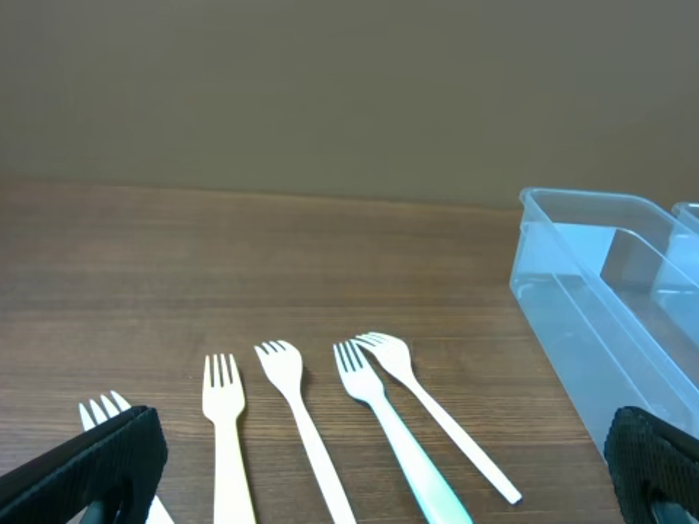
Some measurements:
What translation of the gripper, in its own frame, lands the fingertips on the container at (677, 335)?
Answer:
267 mm to the right / 179 mm down / 291 mm forward
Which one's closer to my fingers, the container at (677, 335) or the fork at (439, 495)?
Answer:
The fork
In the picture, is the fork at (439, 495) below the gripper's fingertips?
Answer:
Yes
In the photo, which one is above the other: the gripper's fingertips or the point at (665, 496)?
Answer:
The gripper's fingertips
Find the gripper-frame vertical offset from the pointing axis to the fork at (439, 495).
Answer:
160 mm down
